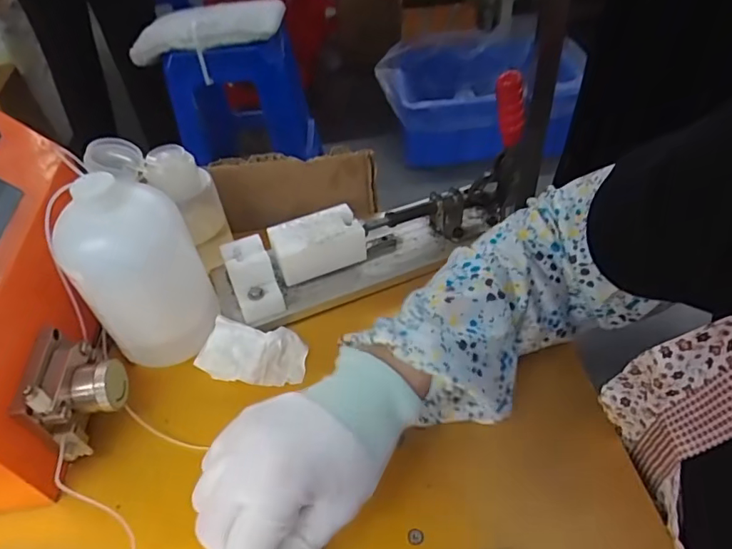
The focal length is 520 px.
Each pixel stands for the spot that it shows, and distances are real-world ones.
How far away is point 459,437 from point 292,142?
1.495 meters

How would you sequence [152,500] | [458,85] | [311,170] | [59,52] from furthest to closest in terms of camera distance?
[458,85] > [59,52] > [311,170] > [152,500]

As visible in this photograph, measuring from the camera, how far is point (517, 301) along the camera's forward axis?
13.05 inches

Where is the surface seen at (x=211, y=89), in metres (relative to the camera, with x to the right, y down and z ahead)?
(-0.419, -0.502, 1.399)

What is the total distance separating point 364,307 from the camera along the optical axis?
42.9cm

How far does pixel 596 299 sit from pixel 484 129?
4.417 feet

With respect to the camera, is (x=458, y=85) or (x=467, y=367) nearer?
(x=467, y=367)

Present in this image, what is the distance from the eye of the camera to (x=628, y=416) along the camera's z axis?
308 mm

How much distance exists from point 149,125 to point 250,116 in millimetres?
308

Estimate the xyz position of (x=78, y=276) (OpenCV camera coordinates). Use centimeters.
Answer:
(-17.9, 0.1, 32.2)

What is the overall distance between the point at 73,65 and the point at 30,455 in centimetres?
161.3

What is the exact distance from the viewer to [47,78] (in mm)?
1599

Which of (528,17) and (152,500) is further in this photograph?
(528,17)

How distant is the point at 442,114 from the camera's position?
5.128 feet

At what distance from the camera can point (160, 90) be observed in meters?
1.420

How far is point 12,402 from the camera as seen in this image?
0.981 feet

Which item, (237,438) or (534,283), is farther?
(534,283)

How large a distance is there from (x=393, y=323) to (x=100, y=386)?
0.193 meters

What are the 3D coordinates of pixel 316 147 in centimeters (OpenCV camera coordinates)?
(-16.9, -43.1, 175.4)

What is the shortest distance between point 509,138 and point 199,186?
0.259 metres

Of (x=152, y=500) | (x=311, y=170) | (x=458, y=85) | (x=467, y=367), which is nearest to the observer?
(x=467, y=367)

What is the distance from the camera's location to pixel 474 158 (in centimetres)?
163.1

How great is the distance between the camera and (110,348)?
1.254 ft
